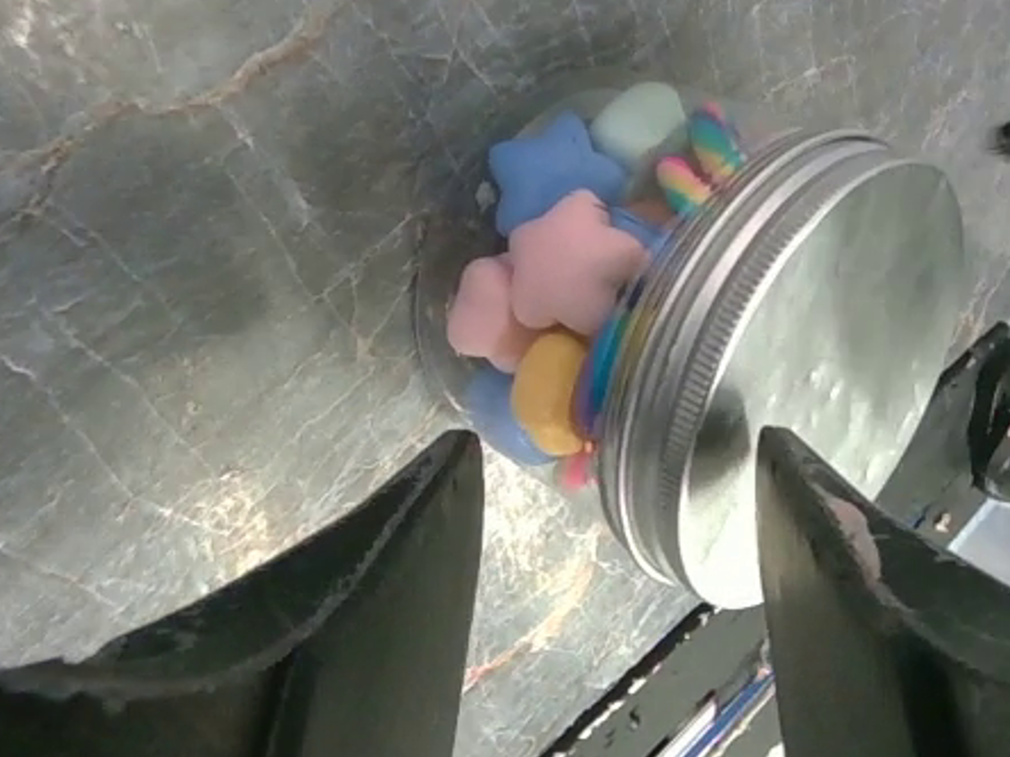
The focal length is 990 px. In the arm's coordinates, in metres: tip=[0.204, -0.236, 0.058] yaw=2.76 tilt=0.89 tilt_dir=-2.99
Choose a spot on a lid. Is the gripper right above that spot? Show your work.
Lid: pixel (808, 344)
Going straight down, the gripper lands at: (614, 446)
Gap right in the image ≈ 0.024 m
Gap up in the image ≈ 0.014 m
Image right, in the arm's axes = (cos(yaw), sin(yaw)) = (cos(2.76), sin(2.76)) = (-0.928, 0.372)
Image up, in the arm's axes = (-sin(yaw), cos(yaw)) = (-0.372, -0.928)
Move = gap right * image right + gap up * image up = 0.024 * (-0.928, 0.372) + 0.014 * (-0.372, -0.928) = (-0.027, -0.004) m
New position = tip + move = (0.204, -0.236) + (-0.027, -0.004) = (0.177, -0.240) m
Length of the move = sqrt((-0.027)^2 + (-0.004)^2) = 0.027 m
Lined up (within 0.02 m)? 0.027 >= 0.02, so no
